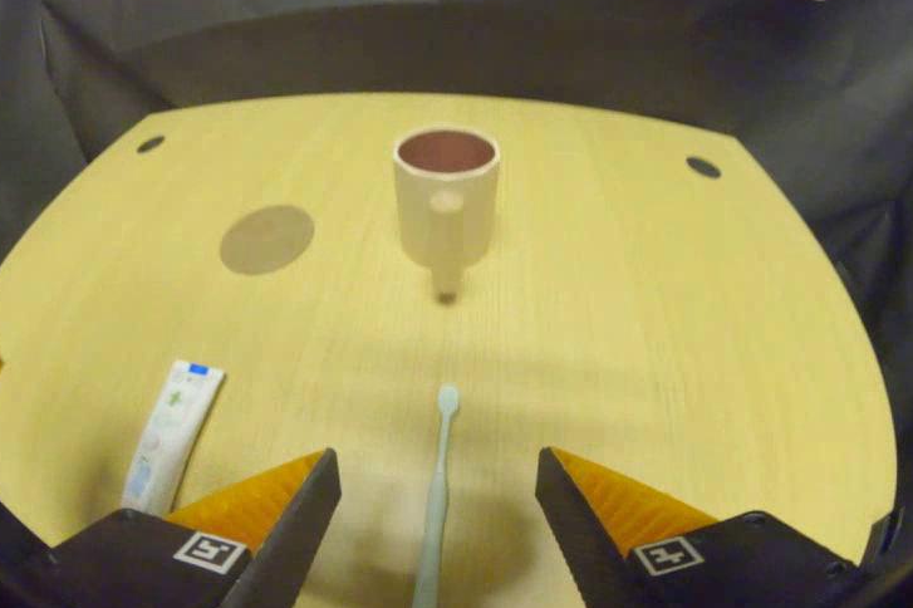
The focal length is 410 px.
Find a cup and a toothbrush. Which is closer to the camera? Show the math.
Cup: pixel (446, 156), depth ≈ 30.5 cm
Toothbrush: pixel (423, 606), depth ≈ 16.6 cm
Comparison: 16.6 < 30.5
Closer to the camera: toothbrush
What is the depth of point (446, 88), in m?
0.538
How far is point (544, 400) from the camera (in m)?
0.254
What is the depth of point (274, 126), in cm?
49.5
